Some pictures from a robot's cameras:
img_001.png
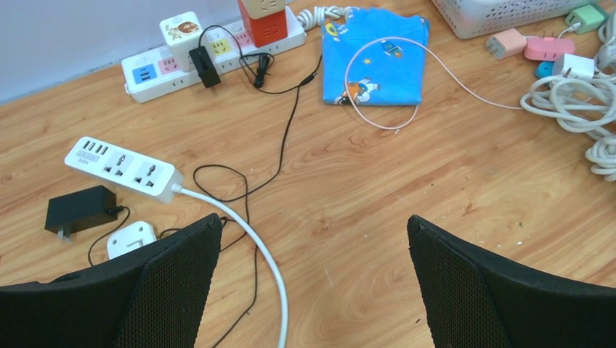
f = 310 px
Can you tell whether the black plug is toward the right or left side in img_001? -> Left
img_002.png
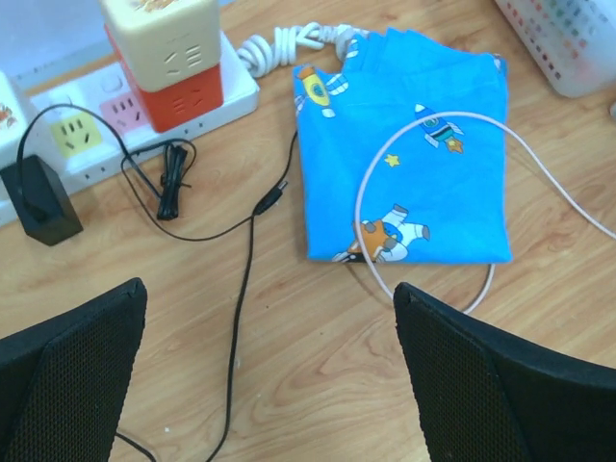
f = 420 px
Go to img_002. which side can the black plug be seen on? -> Left
